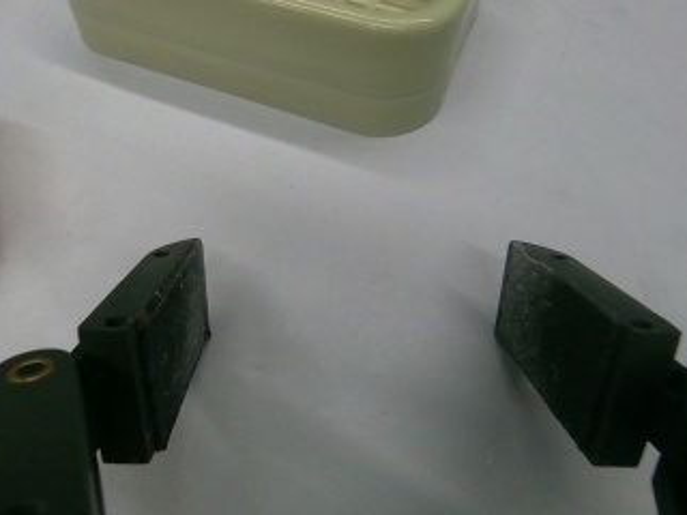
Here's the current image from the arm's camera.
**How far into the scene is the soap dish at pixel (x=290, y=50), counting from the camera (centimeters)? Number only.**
11.9

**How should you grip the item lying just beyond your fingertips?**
Gently, across its narrower side.

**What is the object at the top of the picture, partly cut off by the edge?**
It is a pale green, glossy object with rounded corners, possibly a soap dish.

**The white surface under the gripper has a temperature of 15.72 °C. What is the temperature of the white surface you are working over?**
15.72 °C

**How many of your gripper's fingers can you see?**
I can see two of my gripper's fingers.

